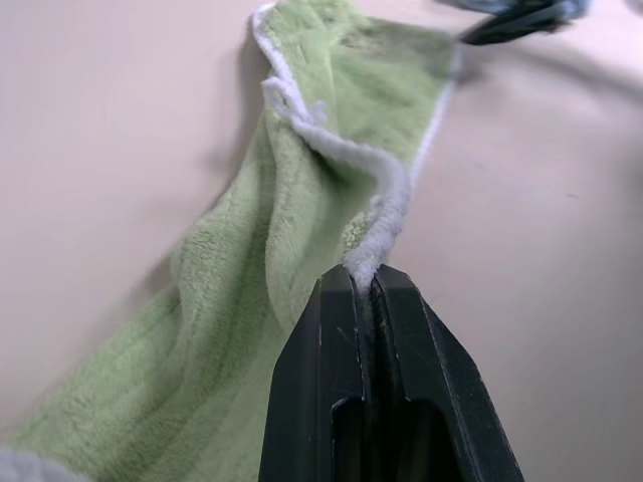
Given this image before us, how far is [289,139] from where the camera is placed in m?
0.196

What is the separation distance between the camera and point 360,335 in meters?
0.069

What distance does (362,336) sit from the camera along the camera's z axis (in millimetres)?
71

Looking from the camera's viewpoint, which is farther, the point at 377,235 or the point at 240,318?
the point at 240,318

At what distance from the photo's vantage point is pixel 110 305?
6.46 inches

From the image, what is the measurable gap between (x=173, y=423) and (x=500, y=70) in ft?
1.237

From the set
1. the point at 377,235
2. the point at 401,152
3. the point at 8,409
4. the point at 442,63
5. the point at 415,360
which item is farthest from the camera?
the point at 442,63

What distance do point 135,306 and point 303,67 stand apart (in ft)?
0.682

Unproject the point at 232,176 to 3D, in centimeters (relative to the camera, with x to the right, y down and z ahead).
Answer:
(-5.0, -3.8, 22.0)

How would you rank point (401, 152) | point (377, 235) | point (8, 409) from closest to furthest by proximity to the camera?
point (377, 235) < point (8, 409) < point (401, 152)

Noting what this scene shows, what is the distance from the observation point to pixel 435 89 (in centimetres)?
31.4

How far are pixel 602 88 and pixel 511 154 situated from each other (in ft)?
0.550

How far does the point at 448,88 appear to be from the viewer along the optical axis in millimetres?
320

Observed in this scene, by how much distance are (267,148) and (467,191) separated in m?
0.124

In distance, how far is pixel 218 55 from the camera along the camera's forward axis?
311 mm

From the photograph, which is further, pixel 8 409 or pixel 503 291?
pixel 503 291

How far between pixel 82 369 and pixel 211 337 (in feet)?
0.164

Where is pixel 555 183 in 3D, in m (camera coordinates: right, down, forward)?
(0.154, -0.041, 0.259)

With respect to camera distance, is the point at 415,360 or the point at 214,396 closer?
the point at 415,360

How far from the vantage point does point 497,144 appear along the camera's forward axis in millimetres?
281

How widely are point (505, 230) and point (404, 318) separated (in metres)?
0.182

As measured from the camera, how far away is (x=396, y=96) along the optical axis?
11.64 inches

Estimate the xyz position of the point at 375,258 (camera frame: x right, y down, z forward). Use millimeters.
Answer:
(12, 3, 91)
